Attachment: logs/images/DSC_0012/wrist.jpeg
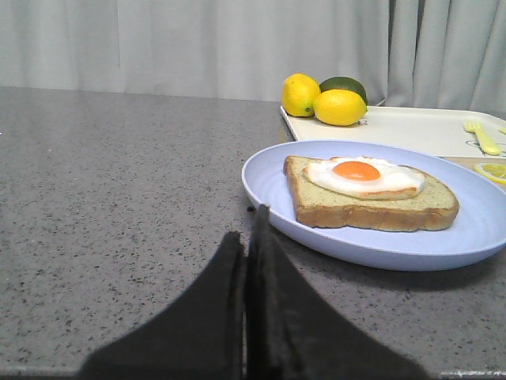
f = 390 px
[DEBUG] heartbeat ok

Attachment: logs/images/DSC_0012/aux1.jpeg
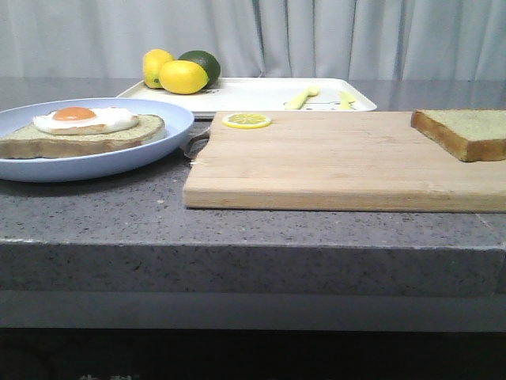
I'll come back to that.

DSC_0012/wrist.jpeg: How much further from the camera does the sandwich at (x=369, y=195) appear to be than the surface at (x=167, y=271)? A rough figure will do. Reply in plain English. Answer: 56 mm.
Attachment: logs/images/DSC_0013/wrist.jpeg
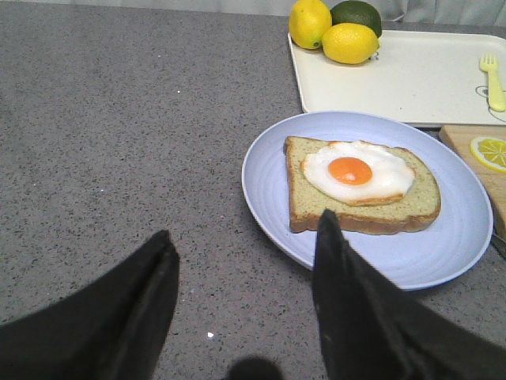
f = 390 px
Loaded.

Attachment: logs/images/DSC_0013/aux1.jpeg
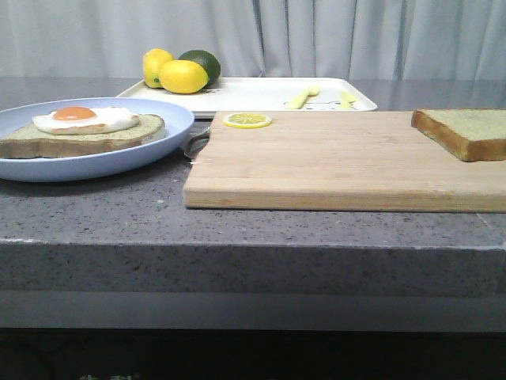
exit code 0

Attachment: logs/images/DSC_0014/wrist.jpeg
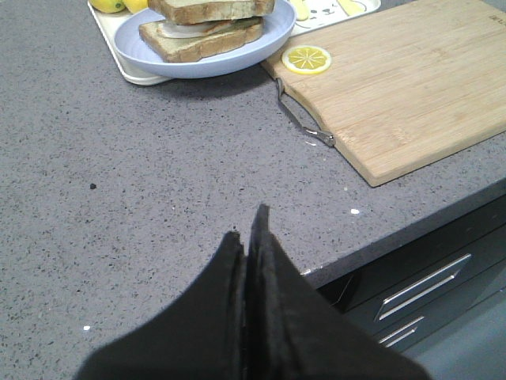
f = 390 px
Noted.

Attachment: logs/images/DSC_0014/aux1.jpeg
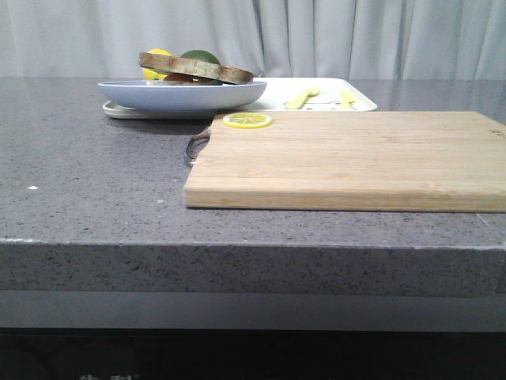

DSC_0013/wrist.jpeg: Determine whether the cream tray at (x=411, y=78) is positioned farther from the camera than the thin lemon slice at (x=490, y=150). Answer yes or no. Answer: yes
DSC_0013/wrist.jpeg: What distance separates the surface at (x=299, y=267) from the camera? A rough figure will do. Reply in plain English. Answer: Estimated at 326 mm.
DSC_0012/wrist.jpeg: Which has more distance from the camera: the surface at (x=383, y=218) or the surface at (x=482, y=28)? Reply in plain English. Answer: It would be the surface at (x=482, y=28).
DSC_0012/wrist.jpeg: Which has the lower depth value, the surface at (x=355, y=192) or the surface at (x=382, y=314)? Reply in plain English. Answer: The surface at (x=382, y=314) is in front.
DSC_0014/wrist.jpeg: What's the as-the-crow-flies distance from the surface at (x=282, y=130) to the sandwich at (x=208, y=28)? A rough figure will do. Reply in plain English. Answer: Straight line: 156 mm.
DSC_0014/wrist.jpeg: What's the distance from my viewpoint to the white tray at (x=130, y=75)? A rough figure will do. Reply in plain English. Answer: Estimated at 468 mm.
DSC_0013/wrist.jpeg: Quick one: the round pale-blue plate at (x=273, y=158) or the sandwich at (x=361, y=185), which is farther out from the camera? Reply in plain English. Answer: Probably the round pale-blue plate.
